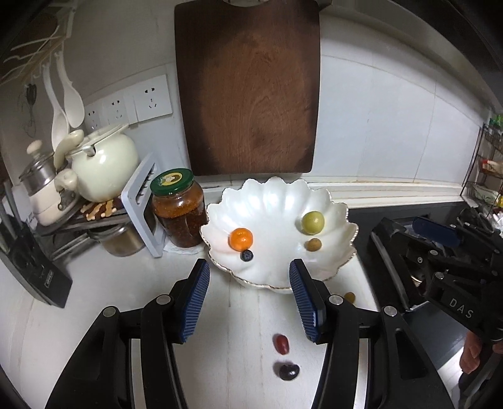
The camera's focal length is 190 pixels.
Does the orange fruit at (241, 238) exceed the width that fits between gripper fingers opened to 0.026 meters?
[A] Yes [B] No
[A]
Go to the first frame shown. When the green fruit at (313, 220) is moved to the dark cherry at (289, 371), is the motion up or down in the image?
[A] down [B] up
[A]
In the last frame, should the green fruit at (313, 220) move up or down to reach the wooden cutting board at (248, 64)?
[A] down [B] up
[B]
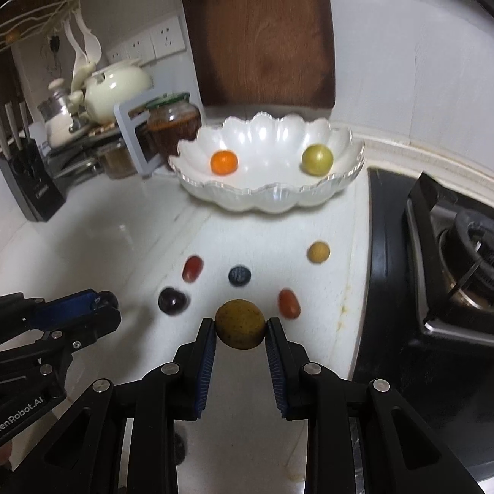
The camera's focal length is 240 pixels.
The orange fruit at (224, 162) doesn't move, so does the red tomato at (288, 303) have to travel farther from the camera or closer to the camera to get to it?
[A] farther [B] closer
[A]
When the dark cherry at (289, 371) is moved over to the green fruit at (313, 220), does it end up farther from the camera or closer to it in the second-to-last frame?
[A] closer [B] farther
[B]
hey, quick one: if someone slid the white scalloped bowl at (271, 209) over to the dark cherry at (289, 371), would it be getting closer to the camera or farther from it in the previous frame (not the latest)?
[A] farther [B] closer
[B]
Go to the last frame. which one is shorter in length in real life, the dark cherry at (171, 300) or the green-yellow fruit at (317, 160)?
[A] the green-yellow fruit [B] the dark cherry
[B]
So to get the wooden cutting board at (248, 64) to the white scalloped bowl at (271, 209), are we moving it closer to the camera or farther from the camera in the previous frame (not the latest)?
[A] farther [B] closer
[A]
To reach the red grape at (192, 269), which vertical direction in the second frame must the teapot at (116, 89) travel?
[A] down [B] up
[A]
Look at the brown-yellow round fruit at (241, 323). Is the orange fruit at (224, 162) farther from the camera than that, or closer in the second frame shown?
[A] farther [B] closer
[A]
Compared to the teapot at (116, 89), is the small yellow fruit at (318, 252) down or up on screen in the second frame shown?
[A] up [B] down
[B]
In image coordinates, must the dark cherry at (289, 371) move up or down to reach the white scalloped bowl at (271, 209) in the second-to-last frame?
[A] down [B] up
[B]
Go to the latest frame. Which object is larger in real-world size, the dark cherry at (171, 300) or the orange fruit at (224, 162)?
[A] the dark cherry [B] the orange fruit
[B]
